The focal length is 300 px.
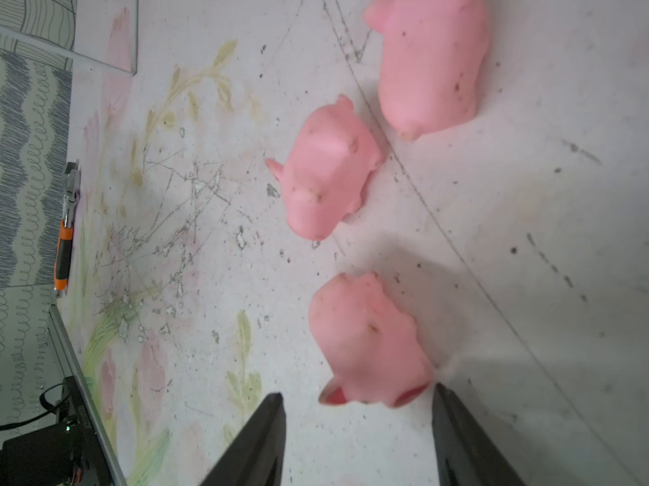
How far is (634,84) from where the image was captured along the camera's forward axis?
0.07 meters

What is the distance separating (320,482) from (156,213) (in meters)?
0.23

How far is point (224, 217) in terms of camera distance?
19.8cm

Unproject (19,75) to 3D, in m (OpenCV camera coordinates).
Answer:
(-0.472, -0.245, 0.519)

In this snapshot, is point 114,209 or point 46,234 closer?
point 114,209

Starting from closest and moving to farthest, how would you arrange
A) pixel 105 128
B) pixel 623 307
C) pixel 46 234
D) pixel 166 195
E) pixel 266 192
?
1. pixel 623 307
2. pixel 266 192
3. pixel 166 195
4. pixel 105 128
5. pixel 46 234

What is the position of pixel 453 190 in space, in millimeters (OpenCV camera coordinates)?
(44, -17, 98)

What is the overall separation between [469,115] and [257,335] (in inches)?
5.70

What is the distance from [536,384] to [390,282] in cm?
5.4

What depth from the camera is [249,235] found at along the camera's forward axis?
180mm

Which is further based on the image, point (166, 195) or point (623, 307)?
point (166, 195)

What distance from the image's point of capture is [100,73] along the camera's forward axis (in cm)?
40.6

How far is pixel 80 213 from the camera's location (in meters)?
0.47

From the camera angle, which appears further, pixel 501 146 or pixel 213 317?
pixel 213 317

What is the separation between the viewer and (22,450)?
37.4cm

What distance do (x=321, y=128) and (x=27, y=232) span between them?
2.258 ft

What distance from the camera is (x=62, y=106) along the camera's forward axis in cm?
56.2

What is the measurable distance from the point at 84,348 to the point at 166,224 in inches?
11.91

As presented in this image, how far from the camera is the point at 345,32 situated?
130mm

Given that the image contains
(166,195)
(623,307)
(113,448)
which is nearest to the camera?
(623,307)

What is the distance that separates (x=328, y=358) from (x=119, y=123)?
36.9 cm

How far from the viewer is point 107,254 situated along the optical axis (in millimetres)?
376

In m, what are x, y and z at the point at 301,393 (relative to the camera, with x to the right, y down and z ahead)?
(-0.010, 0.068, 0.149)
